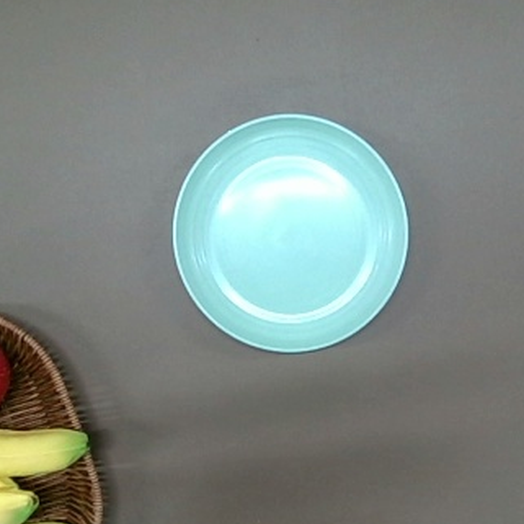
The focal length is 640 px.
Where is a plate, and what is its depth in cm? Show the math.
Location: (291, 217)
Edges: (290, 115), (290, 351)
Size in pixels = 351 − 115 = 236 px
Real size ≈ 19.8 cm
Distance = focal length × real size ÷ size in pixels = 640 × 19.8 ÷ 236 = 53.7 cm
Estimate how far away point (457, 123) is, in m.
0.538
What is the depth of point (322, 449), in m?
0.580
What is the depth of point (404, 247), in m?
0.532
